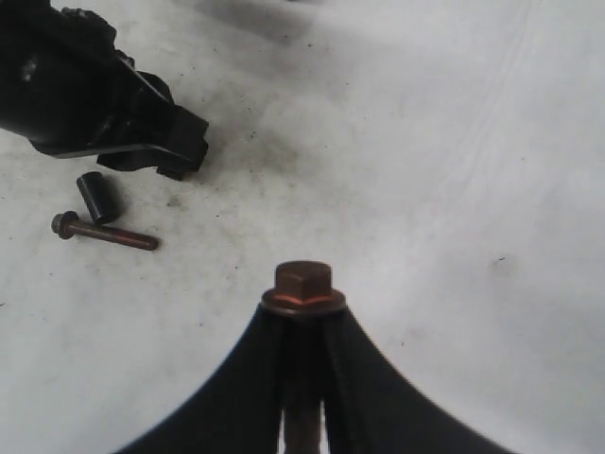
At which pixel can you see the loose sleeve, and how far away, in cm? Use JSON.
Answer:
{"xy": [97, 198], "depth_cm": 32.0}

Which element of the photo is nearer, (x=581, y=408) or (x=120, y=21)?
(x=581, y=408)

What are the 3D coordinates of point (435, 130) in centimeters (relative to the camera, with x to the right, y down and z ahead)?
(8.2, -4.6, 28.7)

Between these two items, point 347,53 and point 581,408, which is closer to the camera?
point 581,408

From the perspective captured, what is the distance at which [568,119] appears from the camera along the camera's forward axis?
0.886 ft

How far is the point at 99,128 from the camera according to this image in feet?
0.73

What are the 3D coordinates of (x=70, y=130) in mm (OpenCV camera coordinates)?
(-110, -35, 220)

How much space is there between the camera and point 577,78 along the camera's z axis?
27.1 centimetres

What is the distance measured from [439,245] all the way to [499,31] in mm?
135

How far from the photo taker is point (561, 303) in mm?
262

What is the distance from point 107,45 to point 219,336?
7.33 inches

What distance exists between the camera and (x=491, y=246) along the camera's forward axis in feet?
0.90

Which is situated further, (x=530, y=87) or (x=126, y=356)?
(x=126, y=356)

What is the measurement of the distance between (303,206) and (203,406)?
23.2 centimetres

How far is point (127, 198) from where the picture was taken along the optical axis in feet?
1.08

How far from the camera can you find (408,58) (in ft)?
0.97

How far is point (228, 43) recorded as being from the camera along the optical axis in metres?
0.32

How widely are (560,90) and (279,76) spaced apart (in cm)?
17.2
